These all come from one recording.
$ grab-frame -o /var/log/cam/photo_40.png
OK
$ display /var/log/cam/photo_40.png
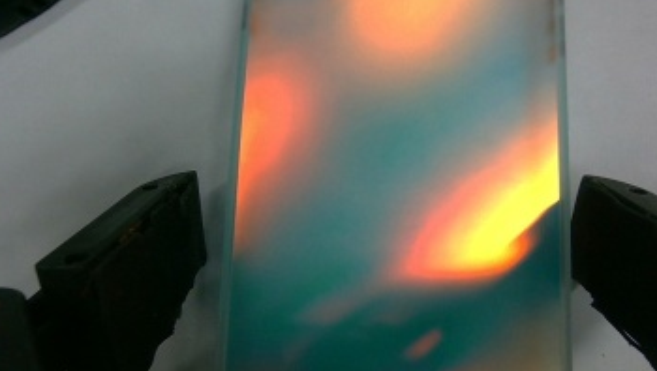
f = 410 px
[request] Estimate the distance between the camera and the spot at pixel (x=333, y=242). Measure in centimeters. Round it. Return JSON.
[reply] {"result_cm": 9}
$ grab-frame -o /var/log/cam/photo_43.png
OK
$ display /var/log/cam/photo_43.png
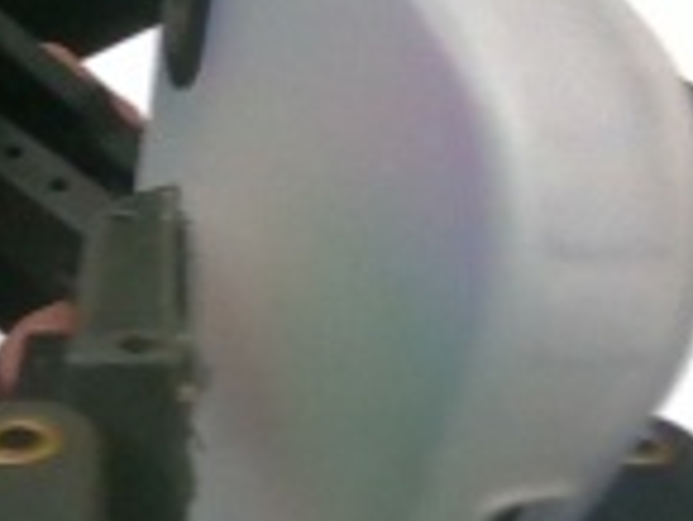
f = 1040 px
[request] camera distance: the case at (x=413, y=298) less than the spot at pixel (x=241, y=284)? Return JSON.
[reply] {"result": true}
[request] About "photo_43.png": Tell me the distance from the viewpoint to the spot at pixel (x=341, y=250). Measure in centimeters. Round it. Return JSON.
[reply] {"result_cm": 7}
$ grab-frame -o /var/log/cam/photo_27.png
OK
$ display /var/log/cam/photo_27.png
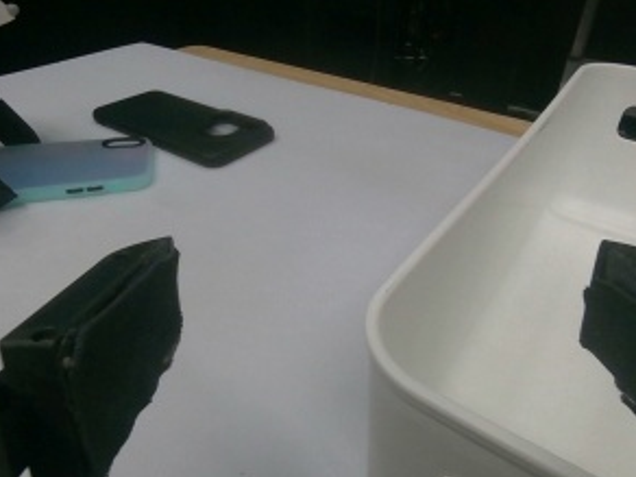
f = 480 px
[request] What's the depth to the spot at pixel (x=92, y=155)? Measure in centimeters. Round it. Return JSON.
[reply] {"result_cm": 36}
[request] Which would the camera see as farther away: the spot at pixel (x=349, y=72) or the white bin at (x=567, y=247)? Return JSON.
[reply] {"result": "spot at pixel (x=349, y=72)"}
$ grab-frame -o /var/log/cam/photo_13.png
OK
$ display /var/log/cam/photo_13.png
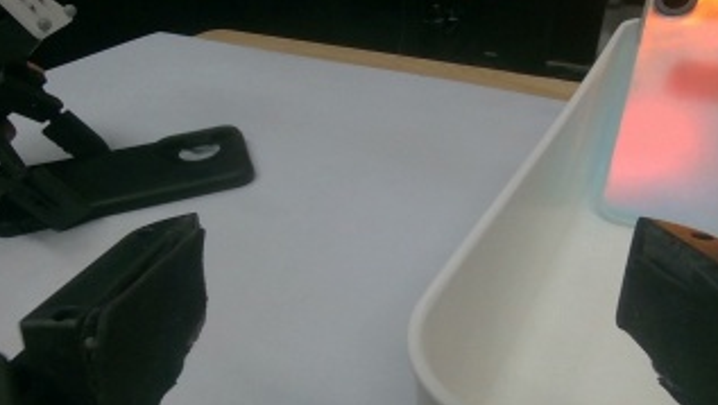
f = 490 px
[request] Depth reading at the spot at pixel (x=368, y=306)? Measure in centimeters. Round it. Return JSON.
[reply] {"result_cm": 24}
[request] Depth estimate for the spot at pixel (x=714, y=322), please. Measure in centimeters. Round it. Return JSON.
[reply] {"result_cm": 7}
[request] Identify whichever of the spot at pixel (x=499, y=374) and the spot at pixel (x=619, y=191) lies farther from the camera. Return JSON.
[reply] {"result": "spot at pixel (x=619, y=191)"}
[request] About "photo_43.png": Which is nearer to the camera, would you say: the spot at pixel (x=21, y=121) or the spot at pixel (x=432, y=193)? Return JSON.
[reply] {"result": "spot at pixel (x=432, y=193)"}
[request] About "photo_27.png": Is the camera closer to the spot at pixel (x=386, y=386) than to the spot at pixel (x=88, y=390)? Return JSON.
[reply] {"result": false}
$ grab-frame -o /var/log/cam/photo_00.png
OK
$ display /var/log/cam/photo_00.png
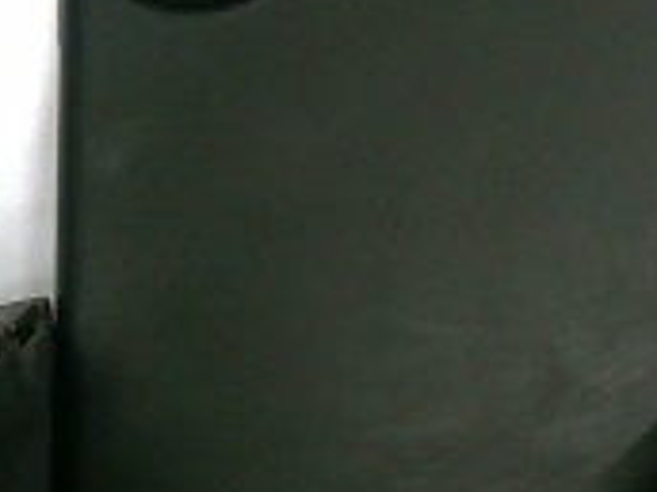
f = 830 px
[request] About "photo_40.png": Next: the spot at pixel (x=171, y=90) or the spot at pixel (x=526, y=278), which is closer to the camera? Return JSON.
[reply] {"result": "spot at pixel (x=526, y=278)"}
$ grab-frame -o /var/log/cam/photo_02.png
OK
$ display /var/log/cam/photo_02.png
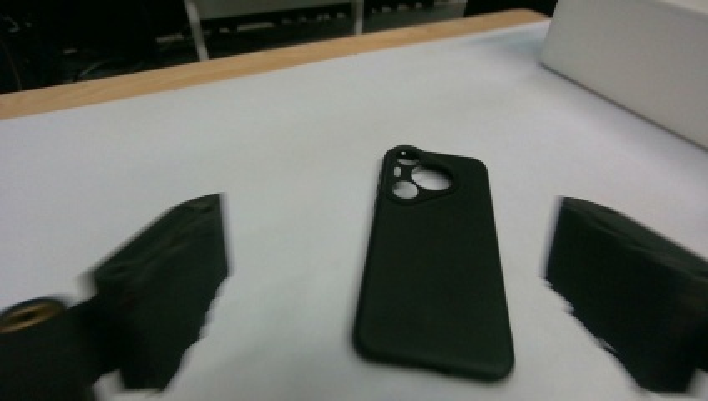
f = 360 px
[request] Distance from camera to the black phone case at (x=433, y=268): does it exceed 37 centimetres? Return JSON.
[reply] {"result": false}
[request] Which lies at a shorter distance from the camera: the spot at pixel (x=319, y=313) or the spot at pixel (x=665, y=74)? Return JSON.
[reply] {"result": "spot at pixel (x=319, y=313)"}
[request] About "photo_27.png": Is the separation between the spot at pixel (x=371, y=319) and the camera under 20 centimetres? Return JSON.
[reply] {"result": true}
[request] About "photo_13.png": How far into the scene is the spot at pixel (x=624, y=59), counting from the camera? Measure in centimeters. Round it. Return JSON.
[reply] {"result_cm": 27}
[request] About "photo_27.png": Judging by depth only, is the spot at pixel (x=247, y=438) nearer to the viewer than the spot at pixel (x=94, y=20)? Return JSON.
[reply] {"result": true}
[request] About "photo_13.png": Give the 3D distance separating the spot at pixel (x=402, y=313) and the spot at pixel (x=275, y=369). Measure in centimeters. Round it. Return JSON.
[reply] {"result_cm": 6}
